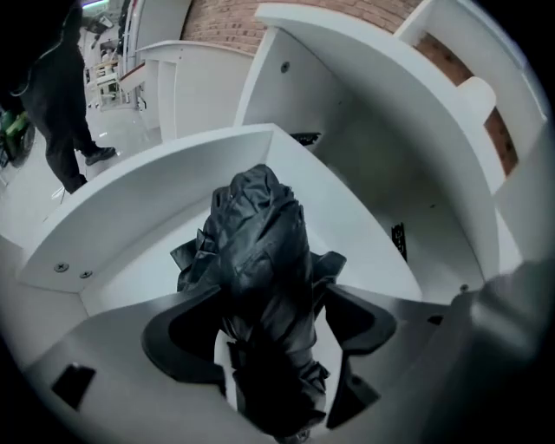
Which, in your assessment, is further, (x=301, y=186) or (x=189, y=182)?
(x=301, y=186)

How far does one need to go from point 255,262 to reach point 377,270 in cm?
18.4

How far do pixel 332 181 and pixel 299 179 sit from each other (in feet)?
0.14

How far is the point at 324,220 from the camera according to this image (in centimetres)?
17.8

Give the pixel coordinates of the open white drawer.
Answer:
(156, 192)

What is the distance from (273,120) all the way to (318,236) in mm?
182

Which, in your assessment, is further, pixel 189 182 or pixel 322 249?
pixel 322 249

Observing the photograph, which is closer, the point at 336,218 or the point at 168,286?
the point at 168,286

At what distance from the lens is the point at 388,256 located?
0.14 m

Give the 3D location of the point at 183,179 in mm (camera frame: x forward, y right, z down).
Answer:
(105, -88, -39)

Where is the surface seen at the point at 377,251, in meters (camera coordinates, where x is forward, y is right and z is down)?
(0.150, 0.136, 0.041)

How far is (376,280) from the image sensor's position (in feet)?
0.54

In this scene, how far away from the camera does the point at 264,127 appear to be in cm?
14.2

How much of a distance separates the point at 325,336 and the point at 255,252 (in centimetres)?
16.4

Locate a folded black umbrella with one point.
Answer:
[260, 251]

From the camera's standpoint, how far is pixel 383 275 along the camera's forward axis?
15.6 cm

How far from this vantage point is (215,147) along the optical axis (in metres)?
0.11

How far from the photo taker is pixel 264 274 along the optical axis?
0.278 ft

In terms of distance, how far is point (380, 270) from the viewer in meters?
0.16
